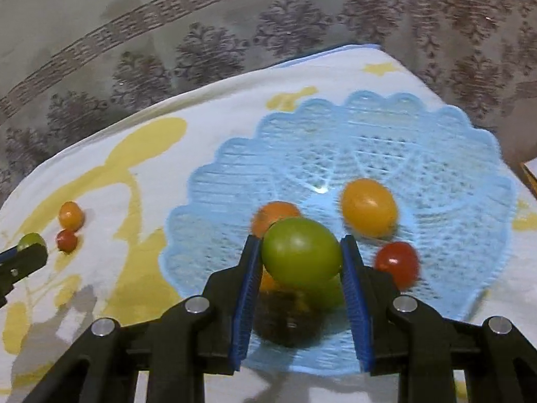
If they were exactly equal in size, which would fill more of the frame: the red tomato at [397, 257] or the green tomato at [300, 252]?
The green tomato
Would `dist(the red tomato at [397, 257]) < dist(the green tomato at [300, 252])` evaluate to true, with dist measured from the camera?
No
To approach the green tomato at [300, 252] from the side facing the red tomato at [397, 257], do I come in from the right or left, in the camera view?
Right
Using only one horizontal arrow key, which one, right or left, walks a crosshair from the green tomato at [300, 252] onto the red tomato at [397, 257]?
Right
